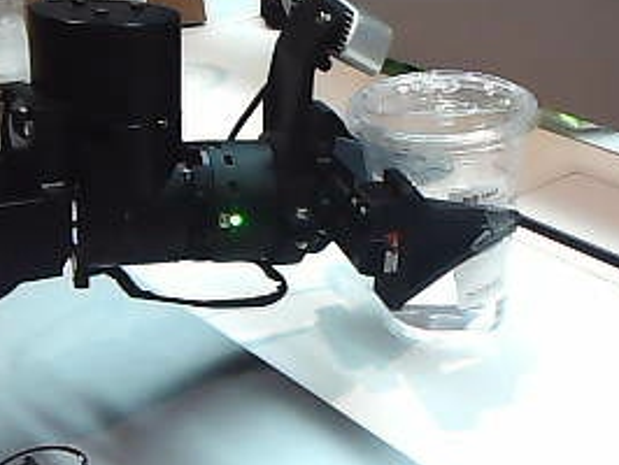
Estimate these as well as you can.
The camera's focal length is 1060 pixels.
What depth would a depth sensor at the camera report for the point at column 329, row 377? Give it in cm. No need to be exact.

Around 53cm.

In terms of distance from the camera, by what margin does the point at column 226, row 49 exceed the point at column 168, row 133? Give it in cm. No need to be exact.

Around 60cm.

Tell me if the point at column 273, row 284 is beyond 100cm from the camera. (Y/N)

N.

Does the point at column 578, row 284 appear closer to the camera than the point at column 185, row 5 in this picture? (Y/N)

Y.

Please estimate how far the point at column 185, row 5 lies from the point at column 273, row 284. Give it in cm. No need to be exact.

Around 59cm.

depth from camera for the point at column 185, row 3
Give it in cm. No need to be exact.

Around 113cm.

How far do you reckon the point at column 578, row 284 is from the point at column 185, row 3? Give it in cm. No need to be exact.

Around 67cm.

